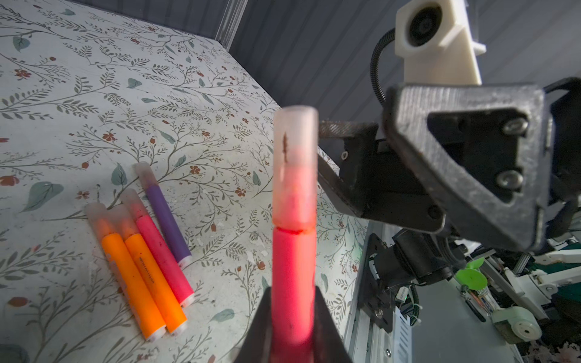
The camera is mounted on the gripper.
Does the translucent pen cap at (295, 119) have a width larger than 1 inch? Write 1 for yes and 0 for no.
0

